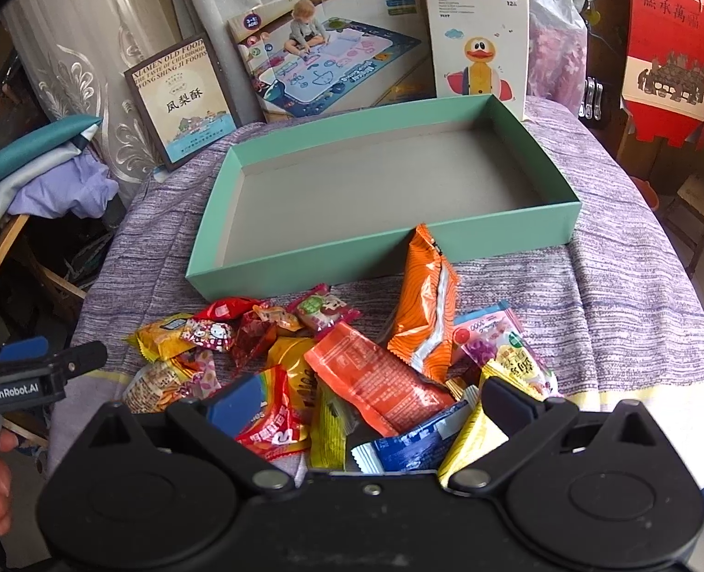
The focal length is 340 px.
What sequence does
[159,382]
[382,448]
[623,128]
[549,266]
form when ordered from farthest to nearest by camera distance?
[623,128]
[549,266]
[159,382]
[382,448]

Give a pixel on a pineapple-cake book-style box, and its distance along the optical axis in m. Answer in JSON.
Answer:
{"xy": [184, 102], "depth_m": 0.505}

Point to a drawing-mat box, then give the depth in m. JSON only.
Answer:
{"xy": [339, 56], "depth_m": 0.465}

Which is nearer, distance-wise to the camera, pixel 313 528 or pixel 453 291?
pixel 313 528

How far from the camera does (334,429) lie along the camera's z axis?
0.224 m

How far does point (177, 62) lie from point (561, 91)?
0.718 metres

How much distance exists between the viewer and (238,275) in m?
0.303

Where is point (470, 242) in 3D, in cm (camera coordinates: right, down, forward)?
(10.4, -3.9, 28.9)

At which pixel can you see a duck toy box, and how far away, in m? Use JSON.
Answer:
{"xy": [479, 47], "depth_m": 0.362}

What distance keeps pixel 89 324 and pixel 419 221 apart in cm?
46.3

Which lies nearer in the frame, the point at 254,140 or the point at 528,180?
the point at 528,180

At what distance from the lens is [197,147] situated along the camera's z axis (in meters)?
0.563

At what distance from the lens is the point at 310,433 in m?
0.237

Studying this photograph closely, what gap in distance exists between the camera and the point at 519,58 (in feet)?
1.169

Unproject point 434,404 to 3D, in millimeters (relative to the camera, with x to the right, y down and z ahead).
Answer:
(57, 82, 225)

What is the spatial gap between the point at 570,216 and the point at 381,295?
0.631 ft

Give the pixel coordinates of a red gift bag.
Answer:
[671,70]

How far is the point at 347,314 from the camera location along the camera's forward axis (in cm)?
28.3

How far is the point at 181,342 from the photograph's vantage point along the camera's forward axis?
0.912 ft

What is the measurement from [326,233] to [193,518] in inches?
13.34

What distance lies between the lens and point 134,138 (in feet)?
1.749
